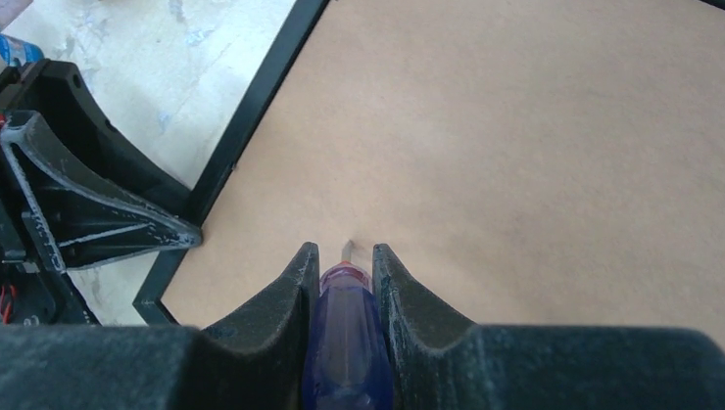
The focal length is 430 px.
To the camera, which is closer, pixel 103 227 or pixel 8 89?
pixel 8 89

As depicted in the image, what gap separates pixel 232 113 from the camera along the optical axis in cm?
30.3

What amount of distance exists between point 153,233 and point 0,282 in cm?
25.0

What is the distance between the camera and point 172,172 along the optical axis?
327 mm

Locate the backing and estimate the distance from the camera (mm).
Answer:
(536, 133), 204 mm

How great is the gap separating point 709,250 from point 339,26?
214mm

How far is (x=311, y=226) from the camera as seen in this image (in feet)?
0.828

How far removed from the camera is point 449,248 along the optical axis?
218 millimetres

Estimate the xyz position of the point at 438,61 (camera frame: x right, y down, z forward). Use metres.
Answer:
(0.040, -0.076, 0.227)

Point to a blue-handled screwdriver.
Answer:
(348, 358)

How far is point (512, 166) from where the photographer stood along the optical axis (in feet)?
0.681

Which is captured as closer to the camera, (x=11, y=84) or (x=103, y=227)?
(x=11, y=84)

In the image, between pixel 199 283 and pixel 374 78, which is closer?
pixel 374 78

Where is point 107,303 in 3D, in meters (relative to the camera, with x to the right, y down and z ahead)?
(-0.220, 0.085, 0.357)

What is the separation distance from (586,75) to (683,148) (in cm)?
5.1

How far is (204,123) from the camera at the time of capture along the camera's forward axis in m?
0.314

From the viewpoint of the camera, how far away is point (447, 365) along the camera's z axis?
44 millimetres

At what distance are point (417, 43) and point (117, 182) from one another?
20.6 centimetres

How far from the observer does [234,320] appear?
80 mm
